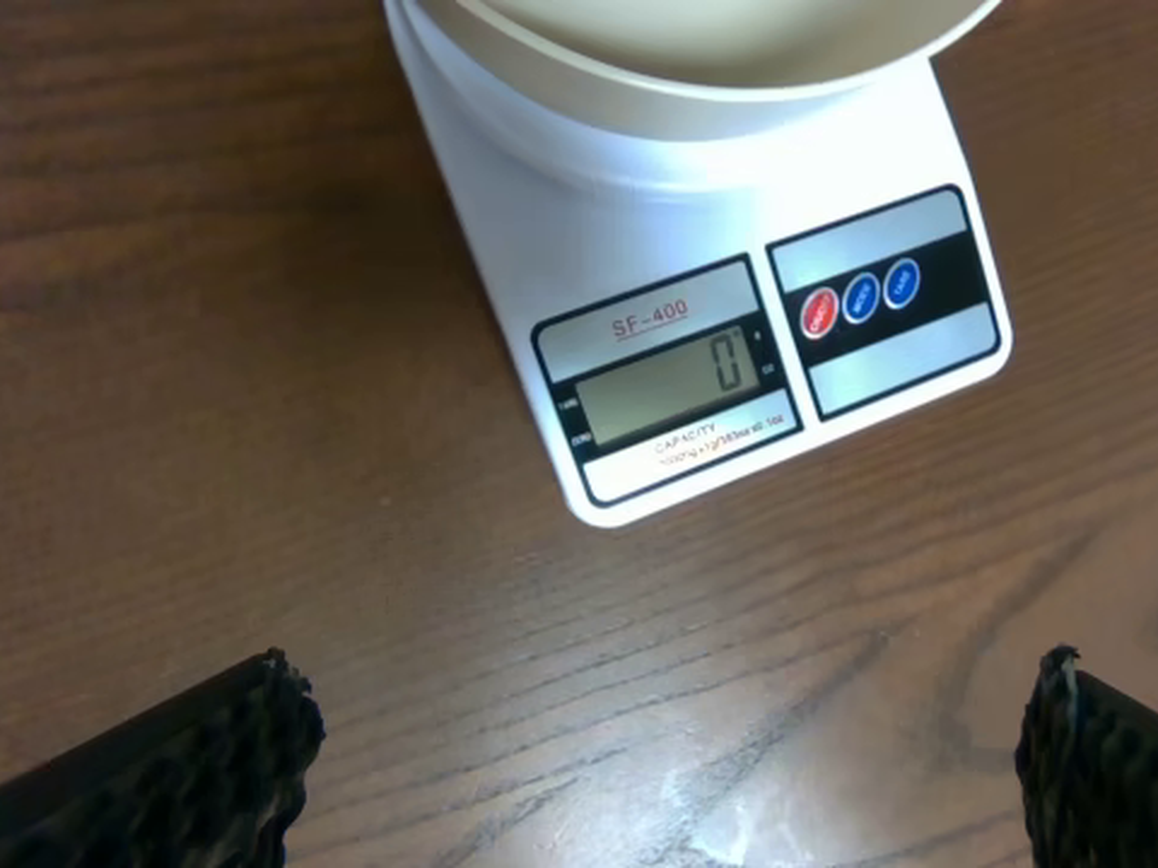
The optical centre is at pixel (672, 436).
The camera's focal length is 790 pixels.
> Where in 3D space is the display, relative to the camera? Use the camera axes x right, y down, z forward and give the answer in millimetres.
(7, -17, 227)
